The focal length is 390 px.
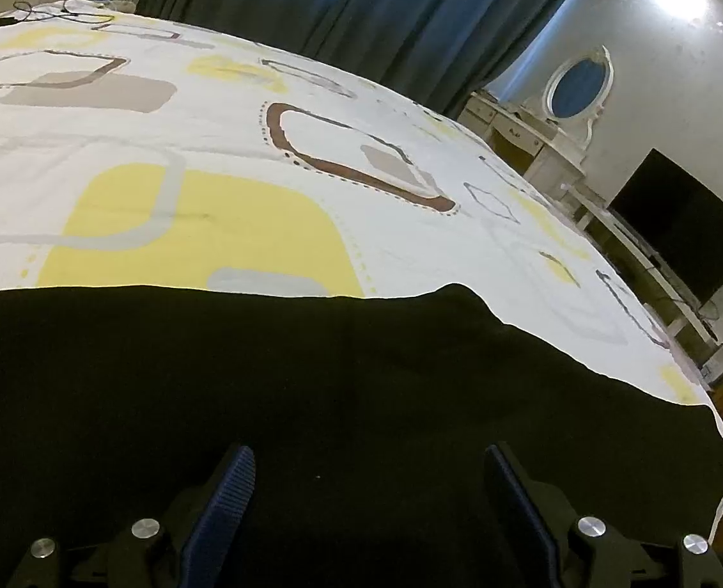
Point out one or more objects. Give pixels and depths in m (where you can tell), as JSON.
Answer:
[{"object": "oval mirror", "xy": [579, 89]}, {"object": "bed", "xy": [172, 143], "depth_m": 0.284}, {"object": "TV", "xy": [684, 226], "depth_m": 1.503}]

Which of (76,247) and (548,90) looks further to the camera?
(548,90)

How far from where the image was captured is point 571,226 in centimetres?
108.7

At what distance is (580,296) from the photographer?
51.1cm

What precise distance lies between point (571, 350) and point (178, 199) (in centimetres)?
35.8

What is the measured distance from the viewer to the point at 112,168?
0.220 m

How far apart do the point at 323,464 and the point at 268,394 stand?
0.032 meters

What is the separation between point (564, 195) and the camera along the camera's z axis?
2.218 metres

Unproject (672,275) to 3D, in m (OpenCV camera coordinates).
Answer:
(1.584, -0.156, 1.539)

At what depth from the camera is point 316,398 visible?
147 millimetres

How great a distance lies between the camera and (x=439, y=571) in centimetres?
10.5

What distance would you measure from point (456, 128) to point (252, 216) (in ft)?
4.839

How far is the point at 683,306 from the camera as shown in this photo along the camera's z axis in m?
1.380

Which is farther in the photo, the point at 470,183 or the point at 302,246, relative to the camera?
the point at 470,183

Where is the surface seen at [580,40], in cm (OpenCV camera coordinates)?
(178.1, -220.4, 238.8)

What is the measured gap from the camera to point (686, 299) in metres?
1.438

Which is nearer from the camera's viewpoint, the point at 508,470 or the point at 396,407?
the point at 508,470
